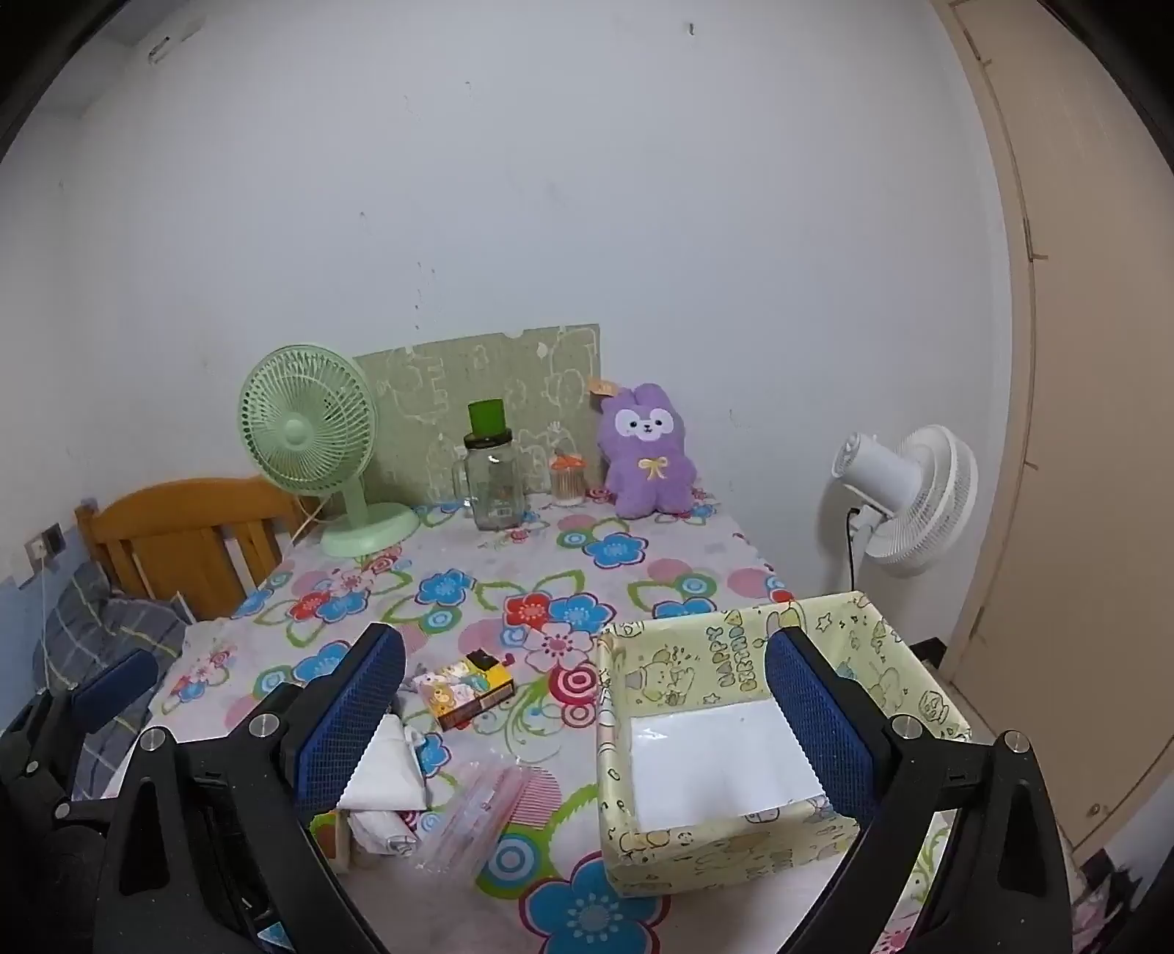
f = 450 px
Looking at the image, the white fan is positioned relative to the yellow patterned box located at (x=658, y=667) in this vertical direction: up.
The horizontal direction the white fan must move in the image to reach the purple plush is left.
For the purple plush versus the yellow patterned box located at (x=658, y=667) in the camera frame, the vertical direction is up.
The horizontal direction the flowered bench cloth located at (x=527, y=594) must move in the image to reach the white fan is right.
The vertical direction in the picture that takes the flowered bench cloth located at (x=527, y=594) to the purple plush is up.
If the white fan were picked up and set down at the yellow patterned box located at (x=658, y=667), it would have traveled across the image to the left.
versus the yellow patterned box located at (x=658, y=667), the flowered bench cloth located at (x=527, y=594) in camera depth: farther
